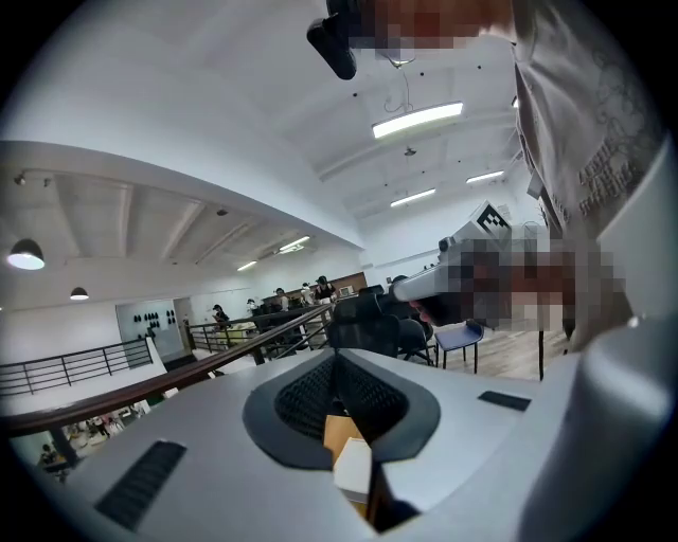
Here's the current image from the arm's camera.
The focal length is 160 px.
Quick check: how far is pixel (194, 209) from pixel (371, 246)?
(a) 6.74 m (b) 4.81 m
b
What distance is there between pixel (289, 340) and pixel (314, 143)?
(a) 1.35 m (b) 2.20 m (c) 3.58 m (d) 0.83 m
c
How far into the scene is pixel (409, 166), counting from the camera?
(a) 1.78 m (b) 3.26 m
b
